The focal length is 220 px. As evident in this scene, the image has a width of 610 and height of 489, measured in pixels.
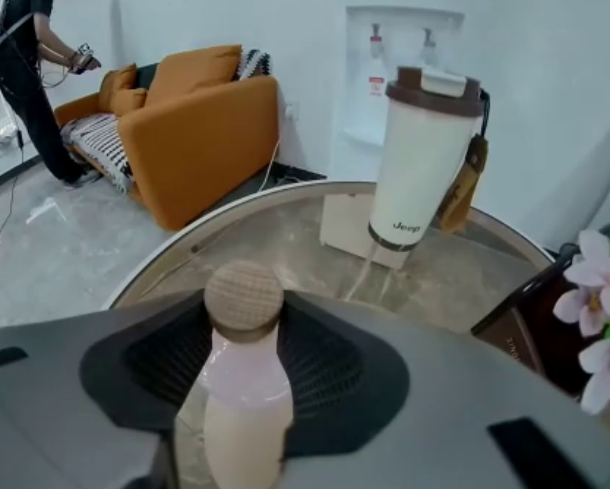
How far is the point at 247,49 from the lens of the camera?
68.1cm

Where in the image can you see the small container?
[242,404]

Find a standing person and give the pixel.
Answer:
[32, 66]

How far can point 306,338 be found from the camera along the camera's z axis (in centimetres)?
9.1

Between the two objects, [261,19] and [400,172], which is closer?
[400,172]

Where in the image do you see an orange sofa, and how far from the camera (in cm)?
[195,135], 54.1 cm

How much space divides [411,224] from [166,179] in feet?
2.005

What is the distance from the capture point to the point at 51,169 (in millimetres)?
791

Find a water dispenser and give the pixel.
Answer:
[407, 60]

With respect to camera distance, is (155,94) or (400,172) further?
(155,94)

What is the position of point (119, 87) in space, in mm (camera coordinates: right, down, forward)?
(-1235, -1020, 887)

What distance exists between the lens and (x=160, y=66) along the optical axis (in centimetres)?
70.7

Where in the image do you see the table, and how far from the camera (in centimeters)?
[223, 232], 30.4 centimeters

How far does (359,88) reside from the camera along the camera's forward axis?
44.3 centimetres

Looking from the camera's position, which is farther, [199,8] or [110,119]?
[110,119]

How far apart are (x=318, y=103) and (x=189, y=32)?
0.804 metres

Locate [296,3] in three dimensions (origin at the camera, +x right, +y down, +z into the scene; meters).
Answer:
(0.026, -0.834, 0.497)

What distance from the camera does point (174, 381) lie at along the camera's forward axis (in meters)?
0.077

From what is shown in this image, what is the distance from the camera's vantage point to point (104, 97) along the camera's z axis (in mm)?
954

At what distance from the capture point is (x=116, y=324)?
5.8cm

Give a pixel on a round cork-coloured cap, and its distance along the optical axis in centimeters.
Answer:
(245, 297), 9.8 centimeters

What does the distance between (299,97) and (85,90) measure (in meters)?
2.545

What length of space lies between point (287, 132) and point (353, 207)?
0.738 m
